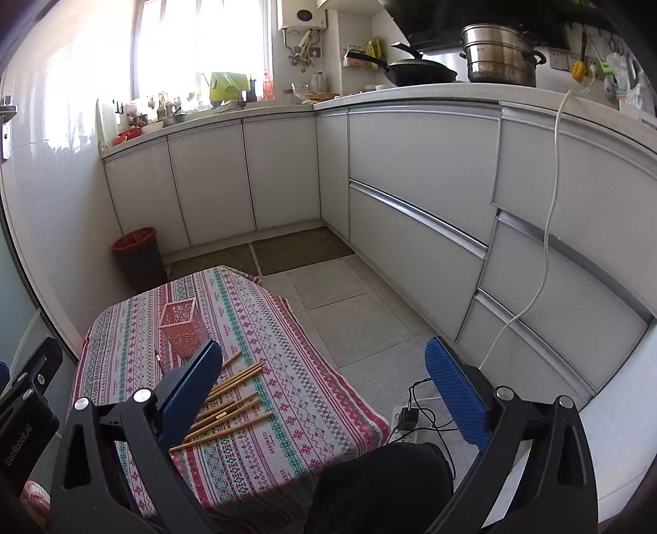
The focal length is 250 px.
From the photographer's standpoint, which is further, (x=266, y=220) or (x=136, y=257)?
(x=266, y=220)

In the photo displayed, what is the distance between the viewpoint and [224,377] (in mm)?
432

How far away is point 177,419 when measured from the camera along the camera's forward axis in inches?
2.58

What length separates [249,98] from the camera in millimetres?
1445

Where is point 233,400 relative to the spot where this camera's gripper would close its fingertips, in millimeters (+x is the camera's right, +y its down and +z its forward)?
(-161, 191, 255)

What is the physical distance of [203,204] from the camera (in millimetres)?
1239

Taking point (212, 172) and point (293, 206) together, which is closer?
point (212, 172)

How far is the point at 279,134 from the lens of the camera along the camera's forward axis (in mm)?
1202

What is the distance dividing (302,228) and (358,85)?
108.0 centimetres

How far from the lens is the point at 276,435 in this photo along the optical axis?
0.34 m

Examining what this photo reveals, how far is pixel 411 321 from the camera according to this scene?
898mm

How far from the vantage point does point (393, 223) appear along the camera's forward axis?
2.810 ft

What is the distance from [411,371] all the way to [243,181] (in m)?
1.20

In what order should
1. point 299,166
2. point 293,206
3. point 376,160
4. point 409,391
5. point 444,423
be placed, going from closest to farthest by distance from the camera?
1. point 444,423
2. point 409,391
3. point 376,160
4. point 299,166
5. point 293,206

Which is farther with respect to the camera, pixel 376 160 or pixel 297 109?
pixel 297 109

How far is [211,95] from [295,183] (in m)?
0.84

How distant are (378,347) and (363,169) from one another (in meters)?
0.68

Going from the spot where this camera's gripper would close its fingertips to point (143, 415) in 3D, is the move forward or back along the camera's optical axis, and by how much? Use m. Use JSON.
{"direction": "back", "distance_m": 0.077}

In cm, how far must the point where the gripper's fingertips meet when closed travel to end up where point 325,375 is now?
34.5

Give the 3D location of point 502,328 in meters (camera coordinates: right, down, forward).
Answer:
(0.433, 0.138, 0.493)

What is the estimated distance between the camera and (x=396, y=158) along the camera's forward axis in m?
0.74

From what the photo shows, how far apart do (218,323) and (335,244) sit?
96.4cm

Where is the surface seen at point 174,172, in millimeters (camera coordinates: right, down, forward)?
(-784, -518, 1081)

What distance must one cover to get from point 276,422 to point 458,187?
0.64 m

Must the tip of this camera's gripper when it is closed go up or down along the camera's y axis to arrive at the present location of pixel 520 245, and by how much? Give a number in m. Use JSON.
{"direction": "up", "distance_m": 0.090}

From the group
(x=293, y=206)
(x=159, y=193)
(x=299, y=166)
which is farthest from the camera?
(x=293, y=206)

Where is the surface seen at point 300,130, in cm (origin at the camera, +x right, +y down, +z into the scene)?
(-12.9, -77.5, 123.1)
